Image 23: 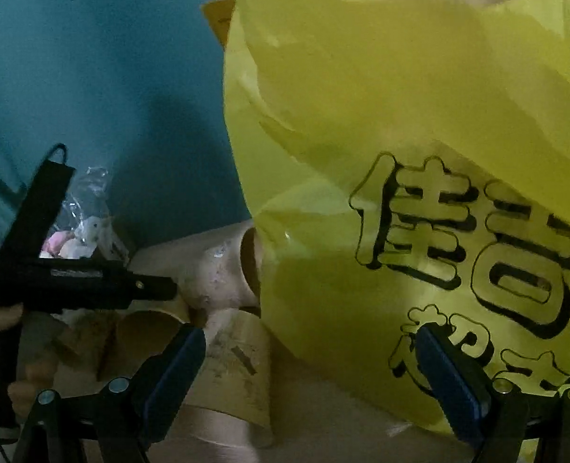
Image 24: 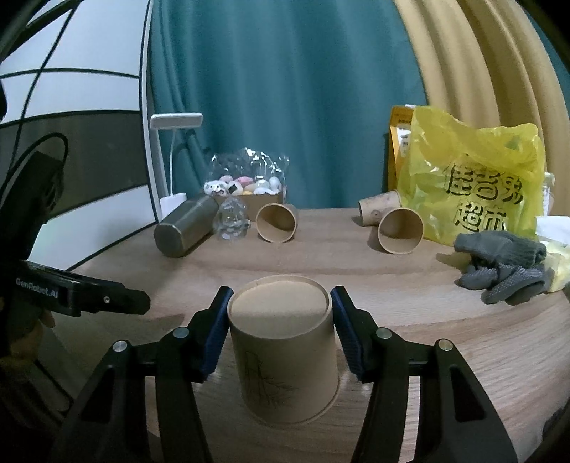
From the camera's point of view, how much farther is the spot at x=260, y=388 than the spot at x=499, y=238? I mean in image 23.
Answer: around 6.0 centimetres
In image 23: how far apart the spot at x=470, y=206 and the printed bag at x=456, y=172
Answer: around 1.6 centimetres
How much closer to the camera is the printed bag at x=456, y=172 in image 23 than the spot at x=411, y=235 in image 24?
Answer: 20.4 centimetres
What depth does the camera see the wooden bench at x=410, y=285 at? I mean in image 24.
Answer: around 22.4 centimetres
